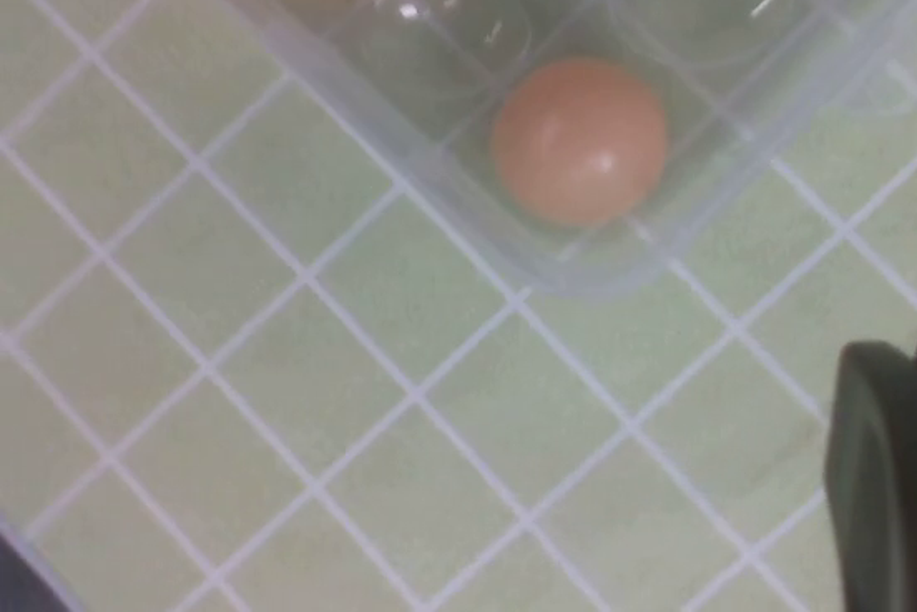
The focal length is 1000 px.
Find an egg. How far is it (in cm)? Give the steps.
Position in the image: (582, 133)
Edge pixels: (521, 204), (642, 83)
Apparent size = √((642 - 521)² + (204 - 83)²) = 171 px
Physical size ≈ 4.4 cm
Distance from the camera = focal length × physical size / apparent size = 1000 × 4.4 / 171 = 25.7 cm
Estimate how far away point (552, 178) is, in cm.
25.3
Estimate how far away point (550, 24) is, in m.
0.292
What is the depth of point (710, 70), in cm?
28.6
